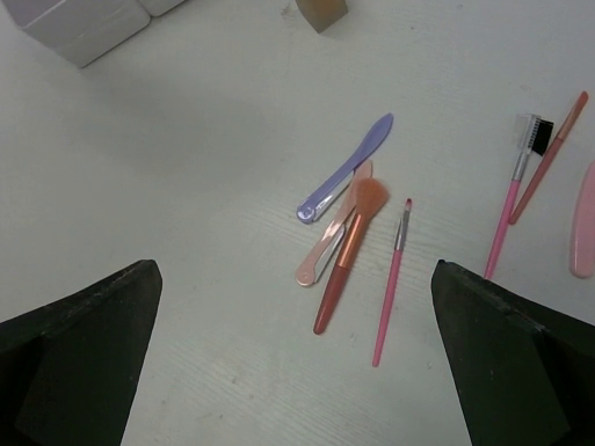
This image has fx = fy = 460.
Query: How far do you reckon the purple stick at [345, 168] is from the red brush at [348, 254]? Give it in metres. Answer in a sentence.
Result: distance from the purple stick at [345, 168] to the red brush at [348, 254] is roughly 0.066 m
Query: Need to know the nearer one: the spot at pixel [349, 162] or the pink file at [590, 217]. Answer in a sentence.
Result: Of the spot at pixel [349, 162] and the pink file at [590, 217], the lower depth value goes to the pink file at [590, 217].
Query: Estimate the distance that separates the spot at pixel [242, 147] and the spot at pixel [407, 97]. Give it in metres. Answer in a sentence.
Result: The distance of the spot at pixel [242, 147] from the spot at pixel [407, 97] is about 0.136 m.
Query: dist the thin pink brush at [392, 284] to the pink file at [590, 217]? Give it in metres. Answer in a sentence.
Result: distance from the thin pink brush at [392, 284] to the pink file at [590, 217] is roughly 0.134 m
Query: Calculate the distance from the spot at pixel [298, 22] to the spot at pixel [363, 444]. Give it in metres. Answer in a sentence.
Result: Measured in 3D, the distance from the spot at pixel [298, 22] to the spot at pixel [363, 444] is 0.330 m.
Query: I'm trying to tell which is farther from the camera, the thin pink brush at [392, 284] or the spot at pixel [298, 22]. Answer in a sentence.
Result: Of the pair the thin pink brush at [392, 284] and the spot at pixel [298, 22], the one farther out is the spot at pixel [298, 22].
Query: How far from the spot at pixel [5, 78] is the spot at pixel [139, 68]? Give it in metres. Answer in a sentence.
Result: The real-world distance between the spot at pixel [139, 68] and the spot at pixel [5, 78] is approximately 0.164 m.
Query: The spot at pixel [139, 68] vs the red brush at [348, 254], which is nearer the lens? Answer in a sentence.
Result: Of the spot at pixel [139, 68] and the red brush at [348, 254], the shallower in depth is the red brush at [348, 254].
